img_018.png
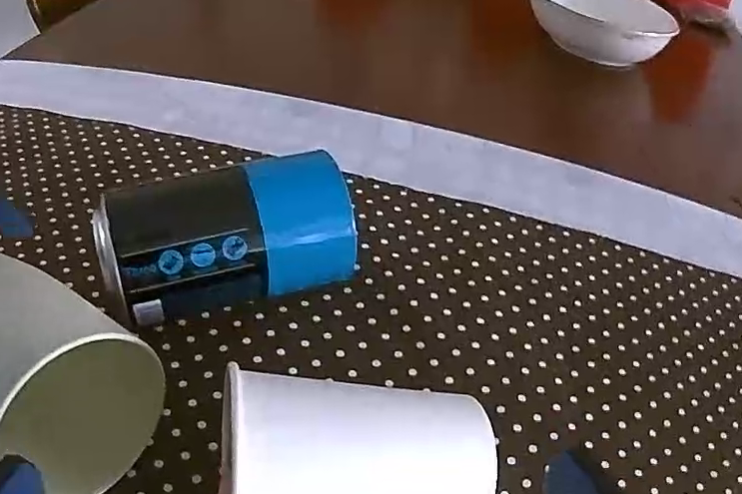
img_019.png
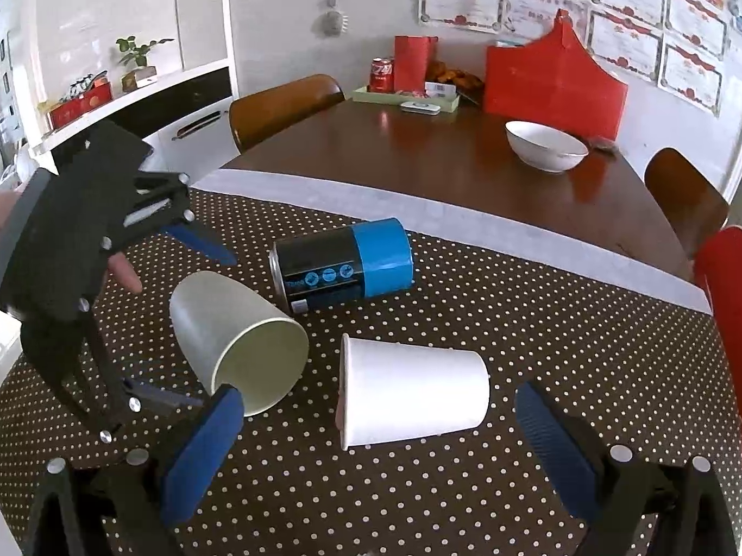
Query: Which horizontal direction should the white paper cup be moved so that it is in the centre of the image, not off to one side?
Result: Right.
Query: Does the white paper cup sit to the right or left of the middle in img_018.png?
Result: Left.
